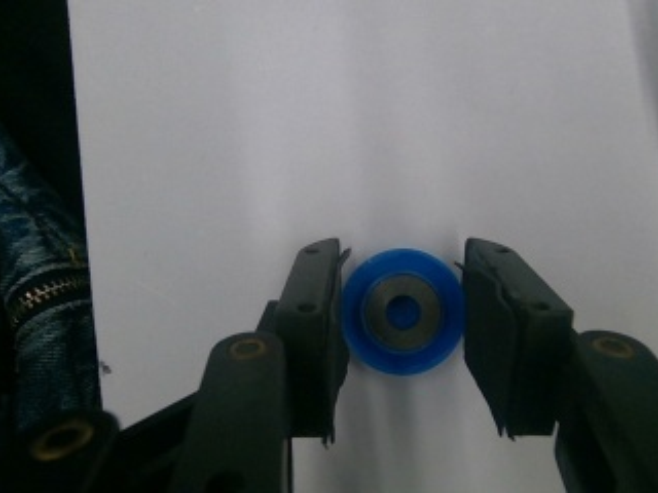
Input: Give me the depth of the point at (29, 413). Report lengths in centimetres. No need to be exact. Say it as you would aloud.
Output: fifteen centimetres
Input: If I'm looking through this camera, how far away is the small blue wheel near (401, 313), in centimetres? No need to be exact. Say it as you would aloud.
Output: ten centimetres
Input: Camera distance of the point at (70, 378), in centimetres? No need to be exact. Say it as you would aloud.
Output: fifteen centimetres
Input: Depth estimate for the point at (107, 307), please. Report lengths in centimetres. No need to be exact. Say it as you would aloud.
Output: twelve centimetres
